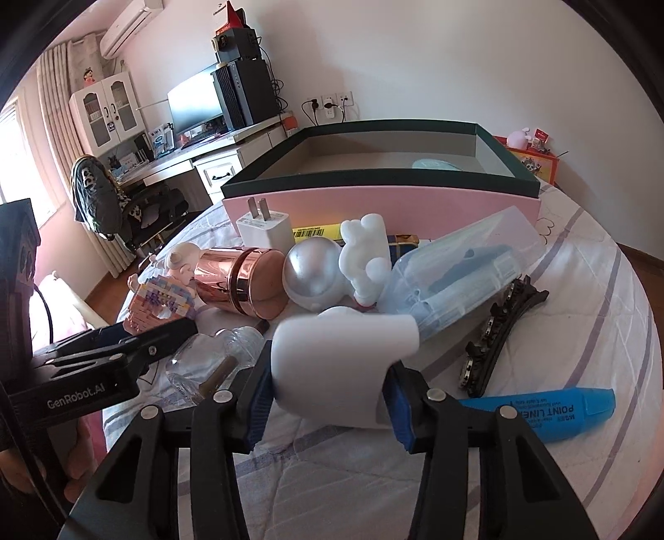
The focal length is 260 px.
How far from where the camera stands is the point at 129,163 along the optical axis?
1.594 m

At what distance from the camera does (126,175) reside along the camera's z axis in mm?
1494

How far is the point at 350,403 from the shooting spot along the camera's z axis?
93 mm

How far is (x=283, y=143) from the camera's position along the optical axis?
0.317 meters

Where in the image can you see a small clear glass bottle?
(208, 362)

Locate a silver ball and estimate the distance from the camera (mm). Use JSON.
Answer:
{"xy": [316, 270], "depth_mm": 146}

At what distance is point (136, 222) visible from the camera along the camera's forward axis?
1.320 meters

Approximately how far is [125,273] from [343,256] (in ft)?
8.011

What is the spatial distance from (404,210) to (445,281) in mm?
105

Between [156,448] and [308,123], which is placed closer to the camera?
[156,448]

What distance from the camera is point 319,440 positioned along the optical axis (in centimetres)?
10.3

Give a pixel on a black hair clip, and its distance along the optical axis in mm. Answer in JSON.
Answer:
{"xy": [494, 332], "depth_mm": 115}

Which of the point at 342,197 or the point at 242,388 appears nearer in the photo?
the point at 242,388

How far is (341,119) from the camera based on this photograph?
3.871ft

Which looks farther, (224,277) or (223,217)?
(223,217)

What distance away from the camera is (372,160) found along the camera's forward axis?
1.096ft

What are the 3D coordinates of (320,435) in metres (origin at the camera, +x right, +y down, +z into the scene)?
(-0.003, 0.070, 0.105)

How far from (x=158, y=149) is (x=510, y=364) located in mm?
2470

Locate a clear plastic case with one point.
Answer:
[465, 266]

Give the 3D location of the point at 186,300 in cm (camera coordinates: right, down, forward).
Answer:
(-10.1, 1.1, 16.4)

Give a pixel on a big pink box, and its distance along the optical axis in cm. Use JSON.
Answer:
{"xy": [374, 200], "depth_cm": 18.5}

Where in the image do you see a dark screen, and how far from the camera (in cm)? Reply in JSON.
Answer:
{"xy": [193, 104], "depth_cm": 116.3}

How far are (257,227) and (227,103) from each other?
4.067 ft
